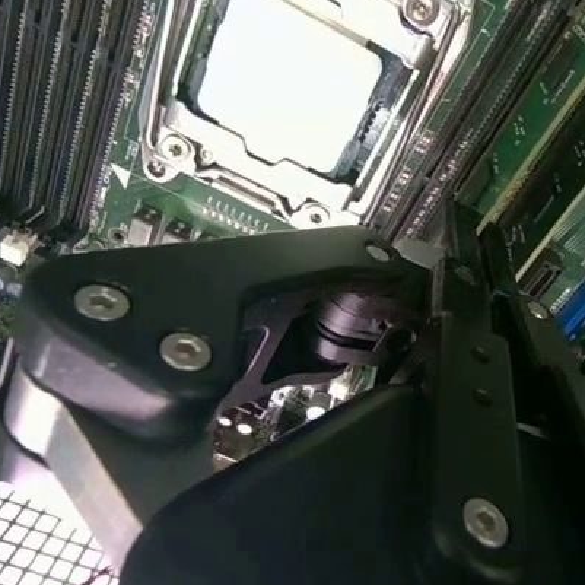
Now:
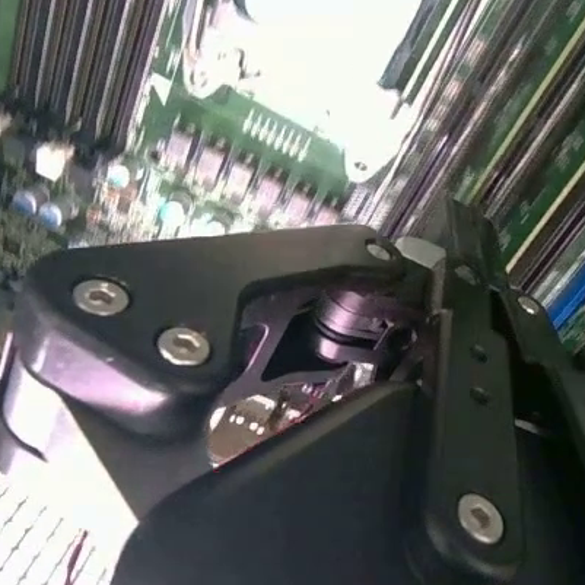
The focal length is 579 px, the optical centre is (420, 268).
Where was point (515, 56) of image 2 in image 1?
[464, 147]
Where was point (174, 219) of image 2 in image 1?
hidden
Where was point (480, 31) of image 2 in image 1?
[428, 126]
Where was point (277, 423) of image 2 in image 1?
hidden
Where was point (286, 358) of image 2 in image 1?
on the gripper
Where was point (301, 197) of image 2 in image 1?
hidden
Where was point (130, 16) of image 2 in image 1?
[86, 113]
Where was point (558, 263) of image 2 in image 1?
hidden
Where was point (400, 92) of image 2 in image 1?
[352, 183]
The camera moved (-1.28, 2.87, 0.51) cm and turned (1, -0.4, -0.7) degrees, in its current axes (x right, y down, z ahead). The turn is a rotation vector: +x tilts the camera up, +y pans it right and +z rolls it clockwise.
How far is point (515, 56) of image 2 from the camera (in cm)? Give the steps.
Same point in image 1: (464, 147)
Lens distortion: small
Corrected for the turn = (464, 147) rotated by (-1, 0.4, 0.7) degrees = (469, 158)
Parallax in y = 158 - 56 = 102 px
Pixels from centre = 158 - 268 = -110 px
Depth = (focal length * move down - pixels from centre * move ahead) / parallax = (579 * 2.87 - (-110) * 0.51) / 102 = (1661.73 - (-56.1)) / 102 = 1717.83 / 102 = 16.8 cm
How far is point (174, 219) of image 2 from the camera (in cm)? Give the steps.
Same point in image 1: hidden, so can't triangulate
Estimated depth ~ 19.9 cm
